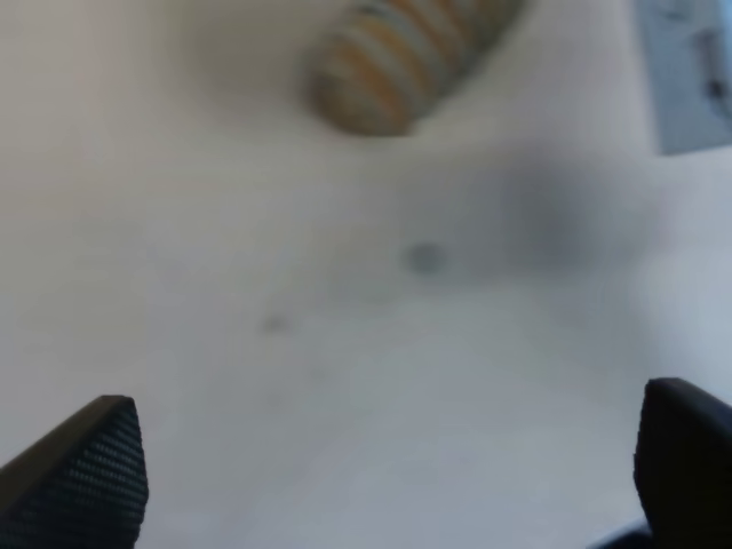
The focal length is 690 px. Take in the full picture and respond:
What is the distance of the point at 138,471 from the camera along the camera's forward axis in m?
0.120

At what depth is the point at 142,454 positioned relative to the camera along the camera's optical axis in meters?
0.124

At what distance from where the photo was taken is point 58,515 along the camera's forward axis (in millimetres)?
93

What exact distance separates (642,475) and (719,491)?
24mm

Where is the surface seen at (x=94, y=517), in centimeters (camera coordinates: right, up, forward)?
(-4.0, -3.5, 10.3)

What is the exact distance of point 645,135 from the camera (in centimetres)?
32.2

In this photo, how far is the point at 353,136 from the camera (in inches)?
13.53

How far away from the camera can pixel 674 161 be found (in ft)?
1.041

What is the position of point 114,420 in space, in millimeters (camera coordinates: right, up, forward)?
(-39, -22, 109)

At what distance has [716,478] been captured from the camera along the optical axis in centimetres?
9.3

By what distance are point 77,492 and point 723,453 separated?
3.53 inches

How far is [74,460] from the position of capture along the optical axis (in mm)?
97

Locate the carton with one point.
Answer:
(692, 80)
